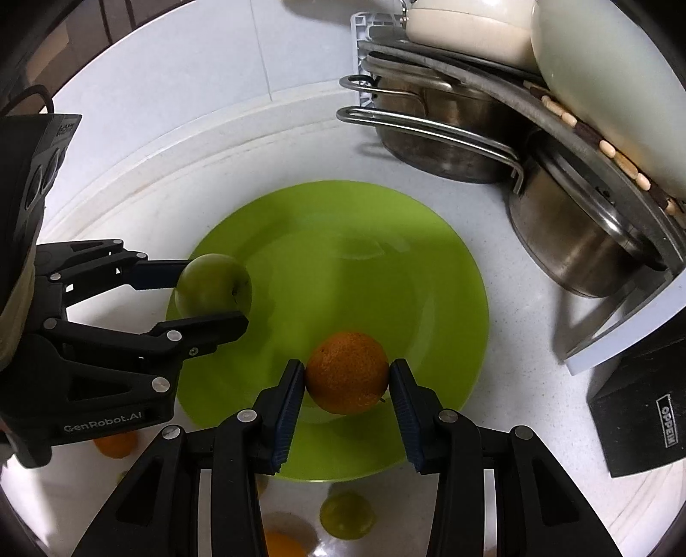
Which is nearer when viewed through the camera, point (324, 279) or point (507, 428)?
point (507, 428)

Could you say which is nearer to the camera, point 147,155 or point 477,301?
point 477,301

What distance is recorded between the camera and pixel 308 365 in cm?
11.5

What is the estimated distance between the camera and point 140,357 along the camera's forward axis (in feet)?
0.260

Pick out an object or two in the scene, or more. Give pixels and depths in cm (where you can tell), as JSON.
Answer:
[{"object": "black knife block", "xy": [643, 411]}, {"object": "apple", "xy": [212, 285], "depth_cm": 13.1}]

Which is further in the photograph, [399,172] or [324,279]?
[399,172]

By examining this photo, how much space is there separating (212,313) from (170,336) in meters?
0.038

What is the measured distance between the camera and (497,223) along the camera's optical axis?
211 mm

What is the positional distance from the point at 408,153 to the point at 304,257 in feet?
0.530

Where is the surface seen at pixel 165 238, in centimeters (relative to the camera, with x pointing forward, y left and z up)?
(23.2, 19.5, 6.1)

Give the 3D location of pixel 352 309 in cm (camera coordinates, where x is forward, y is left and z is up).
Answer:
(17.3, -0.4, -0.9)

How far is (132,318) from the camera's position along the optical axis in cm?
18.5

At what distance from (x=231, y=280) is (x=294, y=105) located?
0.300 m

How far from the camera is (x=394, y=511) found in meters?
0.112

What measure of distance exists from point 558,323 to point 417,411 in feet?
0.547

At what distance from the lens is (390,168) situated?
25.7 centimetres

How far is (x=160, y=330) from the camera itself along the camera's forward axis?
0.094 meters

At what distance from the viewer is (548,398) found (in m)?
0.133
